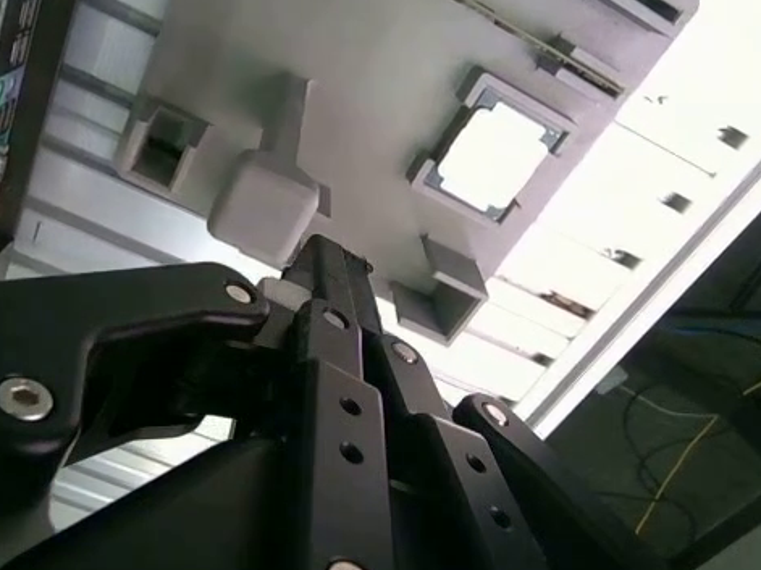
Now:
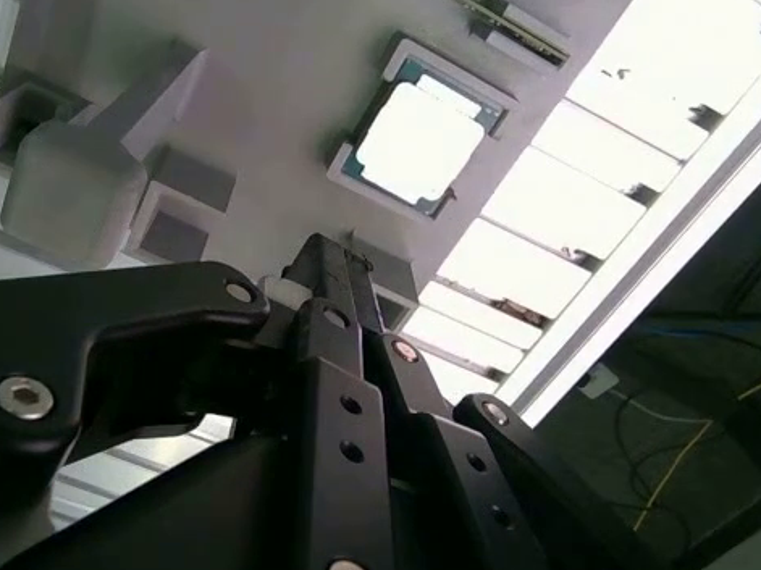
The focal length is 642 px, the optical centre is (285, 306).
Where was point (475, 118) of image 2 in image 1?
[541, 139]
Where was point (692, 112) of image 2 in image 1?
[721, 132]
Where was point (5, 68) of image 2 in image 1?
[137, 95]
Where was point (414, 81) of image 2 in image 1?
[490, 107]
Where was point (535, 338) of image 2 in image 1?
[579, 327]
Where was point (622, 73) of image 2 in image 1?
[661, 99]
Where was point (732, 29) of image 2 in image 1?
[757, 66]
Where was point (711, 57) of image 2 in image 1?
[739, 87]
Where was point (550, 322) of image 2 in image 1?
[592, 313]
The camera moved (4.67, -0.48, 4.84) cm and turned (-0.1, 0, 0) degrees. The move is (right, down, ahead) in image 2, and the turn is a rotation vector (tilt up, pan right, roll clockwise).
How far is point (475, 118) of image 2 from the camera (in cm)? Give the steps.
Match in image 1: (541, 139)
Lens distortion: small
Without the rotation = (541, 139) rotated by (0.1, 0, 0) degrees = (541, 138)
Parallax in x = 541 - 475 = 66 px
Pixels from centre = 541 - 285 = 256 px
Depth = (focal length * move right - pixels from centre * move ahead) / parallax = (642 * 4.67 - 256 * 4.84) / 66 = (2998.14 - 1239.04) / 66 = 1759.1 / 66 = 26.7 cm
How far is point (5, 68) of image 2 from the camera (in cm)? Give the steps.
Match in image 1: (137, 95)
Lens distortion: small
Without the rotation = (137, 95) rotated by (0.1, 0, 0) degrees = (137, 94)
Parallax in x = 137 - 5 = 132 px
Pixels from centre = 137 - 285 = -148 px
Depth = (focal length * move right - pixels from centre * move ahead) / parallax = (642 * 4.67 - (-148) * 4.84) / 132 = (2998.14 - (-716.32)) / 132 = 3714.46 / 132 = 28.1 cm
